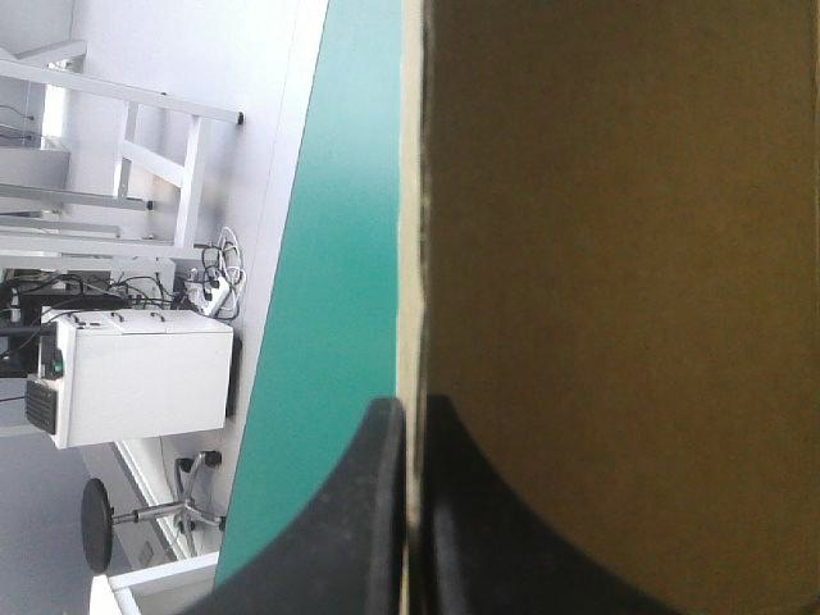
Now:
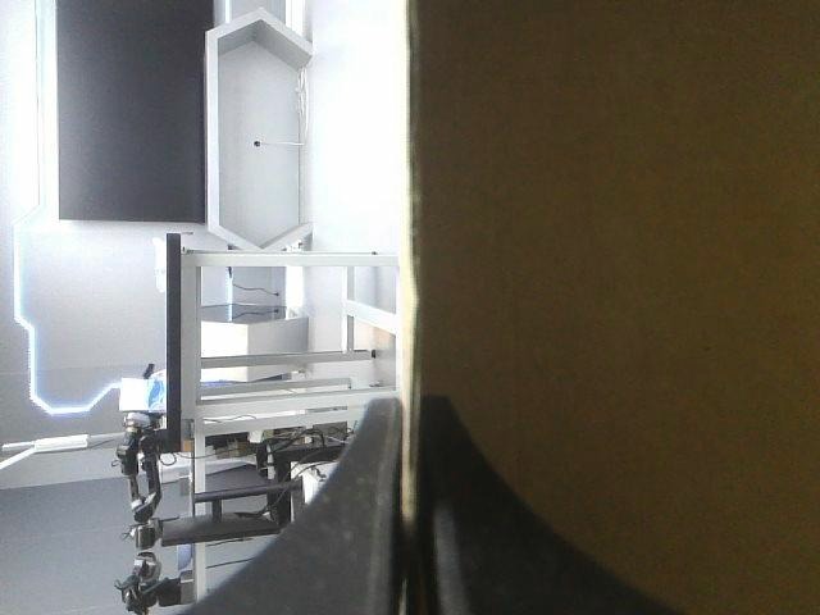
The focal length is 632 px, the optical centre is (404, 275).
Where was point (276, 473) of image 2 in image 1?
[22, 316]
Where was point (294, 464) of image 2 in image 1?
[46, 309]
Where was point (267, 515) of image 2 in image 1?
[7, 359]
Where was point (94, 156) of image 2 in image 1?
out of view
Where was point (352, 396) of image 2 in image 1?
[120, 246]
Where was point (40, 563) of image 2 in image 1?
out of view
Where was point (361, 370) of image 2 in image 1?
[133, 220]
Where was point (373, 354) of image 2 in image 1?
[149, 205]
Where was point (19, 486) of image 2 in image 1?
out of view
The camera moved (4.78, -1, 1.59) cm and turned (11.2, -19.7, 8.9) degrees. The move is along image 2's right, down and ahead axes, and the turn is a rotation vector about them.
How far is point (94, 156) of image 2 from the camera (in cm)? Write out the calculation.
Same point in image 1: out of view, so can't triangulate
Depth by eye ~ 443.0 cm
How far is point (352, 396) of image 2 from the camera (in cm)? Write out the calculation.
Same point in image 1: (120, 246)
Lens distortion: small
Without the rotation = (120, 246) rotated by (-11.2, 19.7, -8.9) degrees = (360, 393)
Shift in x = 360 - 352 = 8 px, too small to triangulate
Depth by eye ~ 269.0 cm
